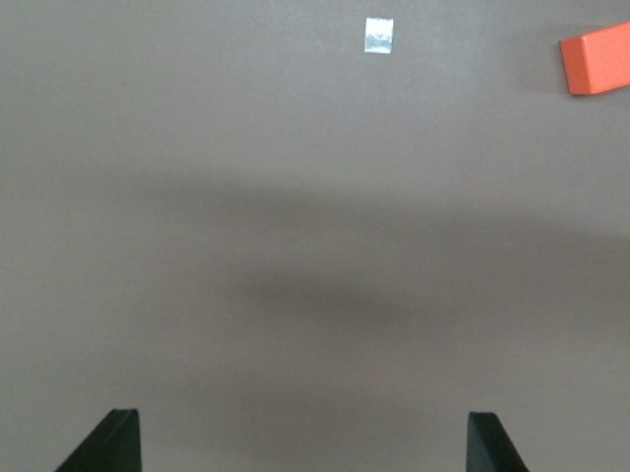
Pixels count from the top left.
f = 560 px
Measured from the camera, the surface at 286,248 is 0.540 m away.
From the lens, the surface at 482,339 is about 0.552 m away.
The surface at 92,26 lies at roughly 0.499 m from the camera.
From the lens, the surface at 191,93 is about 0.509 m away.
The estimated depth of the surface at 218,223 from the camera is 0.538 m.
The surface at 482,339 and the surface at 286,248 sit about 0.216 m from each other.
